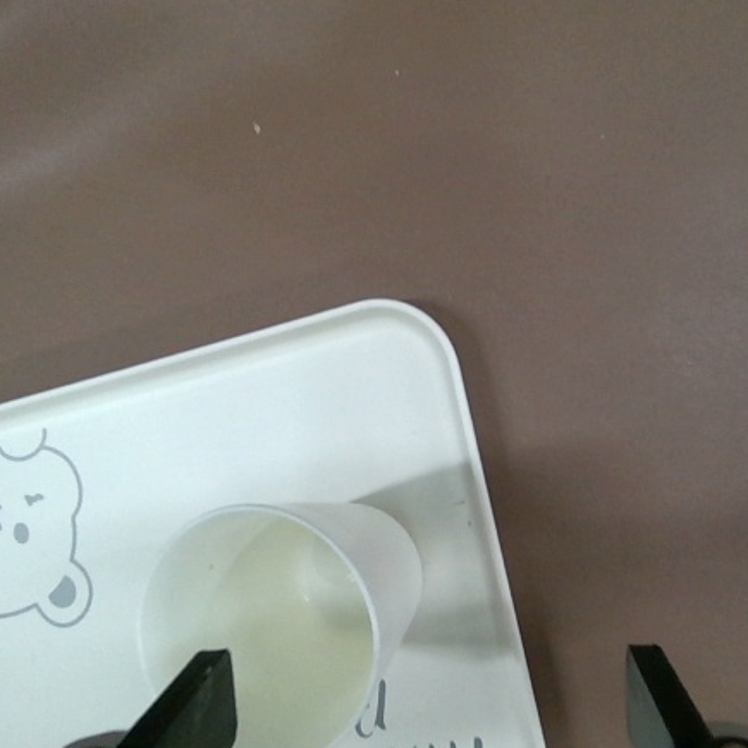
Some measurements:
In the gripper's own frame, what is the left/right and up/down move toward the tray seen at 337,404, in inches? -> 1.7 inches to the left and 2.0 inches up
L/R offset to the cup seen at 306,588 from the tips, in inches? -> 2.1 inches to the left
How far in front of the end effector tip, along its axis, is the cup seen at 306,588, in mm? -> 100 millimeters
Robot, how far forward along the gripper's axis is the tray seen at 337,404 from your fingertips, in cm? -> 11.5 centimeters
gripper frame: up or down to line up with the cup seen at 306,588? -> down
